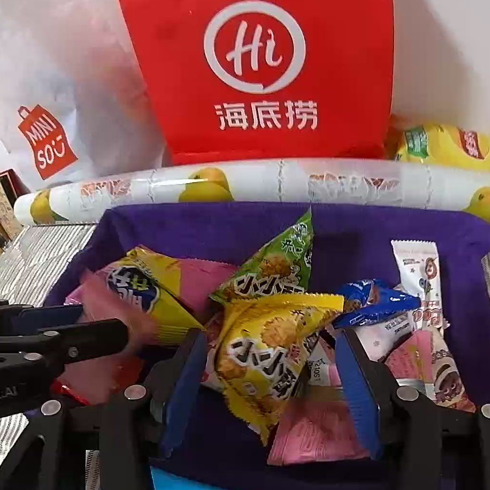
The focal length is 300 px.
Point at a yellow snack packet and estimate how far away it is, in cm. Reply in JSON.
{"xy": [269, 337], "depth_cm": 14.5}
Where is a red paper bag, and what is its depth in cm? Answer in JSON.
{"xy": [264, 36], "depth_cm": 18.3}
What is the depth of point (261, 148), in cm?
27.1
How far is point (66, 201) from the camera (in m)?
0.283
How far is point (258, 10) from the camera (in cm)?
16.6
